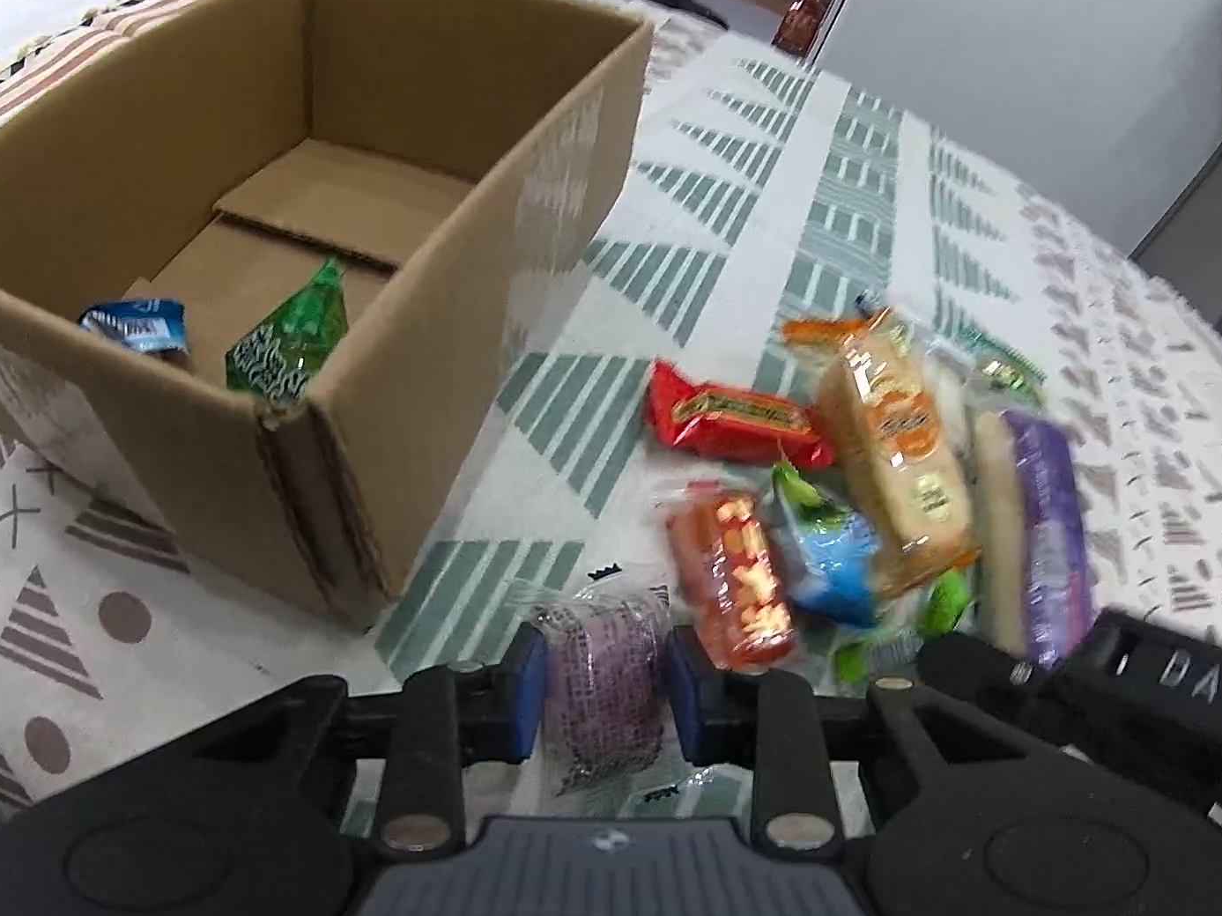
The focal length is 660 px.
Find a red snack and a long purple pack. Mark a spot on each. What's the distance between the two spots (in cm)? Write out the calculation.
Red snack: pixel (725, 423), depth ~ 20.7 cm
Long purple pack: pixel (1057, 609), depth ~ 18.1 cm
Difference across the image ~ 13.0 cm
Depth difference = 20.7 - 18.1 = 2.6 cm
Total distance = sqrt(difference across the image**2 + depth difference**2) = sqrt(13.0**2 + 2.6**2) = 13.3 cm
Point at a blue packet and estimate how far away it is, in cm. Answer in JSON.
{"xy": [823, 542], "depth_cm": 17.8}
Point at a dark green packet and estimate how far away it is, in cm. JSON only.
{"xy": [274, 358], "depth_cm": 14.8}
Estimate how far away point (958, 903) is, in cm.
4.4
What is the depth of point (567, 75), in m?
0.21
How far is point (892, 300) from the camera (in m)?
0.31
